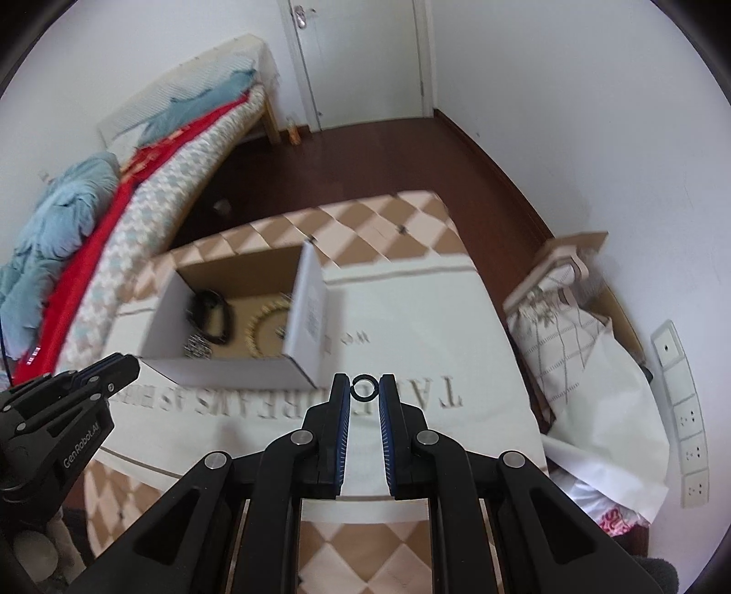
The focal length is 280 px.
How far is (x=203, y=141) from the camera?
2.659ft

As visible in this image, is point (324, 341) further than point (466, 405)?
Yes

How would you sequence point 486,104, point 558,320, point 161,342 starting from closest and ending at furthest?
point 161,342 < point 558,320 < point 486,104

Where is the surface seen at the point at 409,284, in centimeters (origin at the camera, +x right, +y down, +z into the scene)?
(4.9, -2.8, 30.4)

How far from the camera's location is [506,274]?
0.854 m

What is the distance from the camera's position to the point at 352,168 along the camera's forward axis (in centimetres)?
134.7

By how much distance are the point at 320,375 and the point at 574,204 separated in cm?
88.7

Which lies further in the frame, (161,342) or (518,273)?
(518,273)

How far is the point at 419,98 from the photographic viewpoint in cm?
162.1

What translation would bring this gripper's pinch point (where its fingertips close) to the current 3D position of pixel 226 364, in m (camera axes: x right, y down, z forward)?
(-0.113, 0.008, 0.078)

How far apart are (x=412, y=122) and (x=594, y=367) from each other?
6.384ft

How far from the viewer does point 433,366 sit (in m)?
0.249

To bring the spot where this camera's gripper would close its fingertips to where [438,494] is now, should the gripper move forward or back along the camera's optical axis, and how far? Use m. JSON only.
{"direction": "back", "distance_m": 0.077}

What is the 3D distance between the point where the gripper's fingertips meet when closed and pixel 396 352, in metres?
0.136

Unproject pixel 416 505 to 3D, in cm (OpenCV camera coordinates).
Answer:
(4.2, 15.5, 18.2)

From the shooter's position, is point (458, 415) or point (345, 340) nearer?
point (458, 415)

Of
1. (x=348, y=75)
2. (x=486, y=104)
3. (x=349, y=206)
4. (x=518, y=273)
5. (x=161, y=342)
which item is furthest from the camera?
(x=348, y=75)

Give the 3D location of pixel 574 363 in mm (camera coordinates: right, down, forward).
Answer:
(428, 107, 446)

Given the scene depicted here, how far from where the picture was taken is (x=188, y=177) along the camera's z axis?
70.0 cm

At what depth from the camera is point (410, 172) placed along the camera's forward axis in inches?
49.55

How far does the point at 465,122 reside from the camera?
1303 mm

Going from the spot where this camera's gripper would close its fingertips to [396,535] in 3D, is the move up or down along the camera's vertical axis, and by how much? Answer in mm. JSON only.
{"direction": "down", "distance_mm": 141}

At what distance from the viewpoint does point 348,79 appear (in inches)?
58.20

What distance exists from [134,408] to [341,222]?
0.382 metres

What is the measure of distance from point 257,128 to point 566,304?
2.211m

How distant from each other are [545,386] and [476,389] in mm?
373

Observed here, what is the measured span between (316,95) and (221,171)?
876 millimetres
